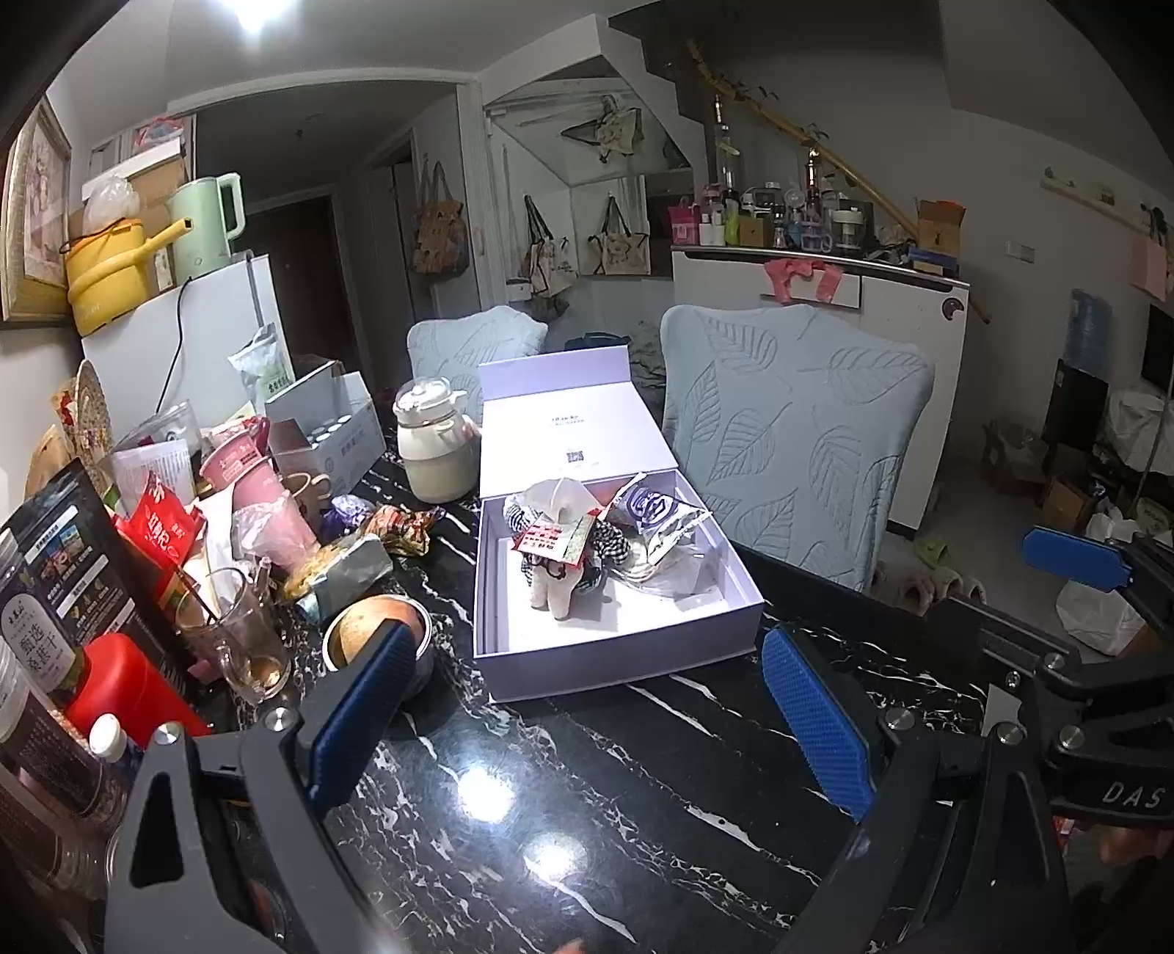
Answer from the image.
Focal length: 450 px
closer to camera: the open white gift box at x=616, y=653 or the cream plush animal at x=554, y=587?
the open white gift box
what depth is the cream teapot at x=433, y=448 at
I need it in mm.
543 millimeters
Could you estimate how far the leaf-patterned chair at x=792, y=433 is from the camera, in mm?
624 millimeters
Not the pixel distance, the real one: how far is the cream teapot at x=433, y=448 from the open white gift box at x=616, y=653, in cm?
35.8 centimeters
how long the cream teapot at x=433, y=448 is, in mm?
165 millimeters
